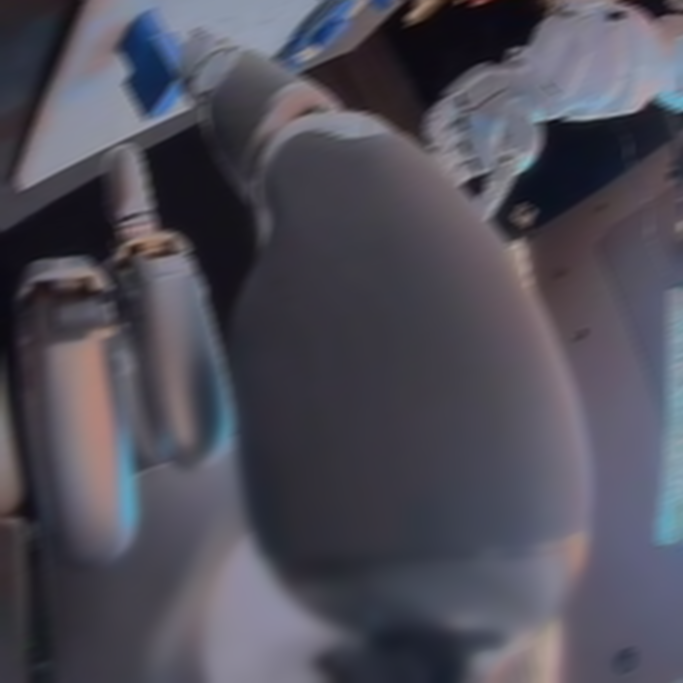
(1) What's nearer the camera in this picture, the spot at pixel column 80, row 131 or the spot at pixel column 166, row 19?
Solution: Should be the spot at pixel column 166, row 19.
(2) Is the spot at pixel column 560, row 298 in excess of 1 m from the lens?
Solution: yes
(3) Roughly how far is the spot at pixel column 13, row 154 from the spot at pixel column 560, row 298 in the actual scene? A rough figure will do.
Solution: Just about 2.85 m.
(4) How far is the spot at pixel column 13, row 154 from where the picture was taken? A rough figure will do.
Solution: Its depth is about 0.12 m.
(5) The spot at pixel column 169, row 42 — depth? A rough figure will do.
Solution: Around 0.10 m.
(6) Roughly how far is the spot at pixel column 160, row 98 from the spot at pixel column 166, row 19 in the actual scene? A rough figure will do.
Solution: Somewhere around 0.03 m.
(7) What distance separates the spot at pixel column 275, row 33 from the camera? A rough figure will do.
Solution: Its depth is about 0.23 m.
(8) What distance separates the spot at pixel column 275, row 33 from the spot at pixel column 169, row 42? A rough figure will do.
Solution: My estimate is 0.15 m.
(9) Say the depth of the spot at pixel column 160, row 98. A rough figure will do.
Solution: I'd say 0.11 m.
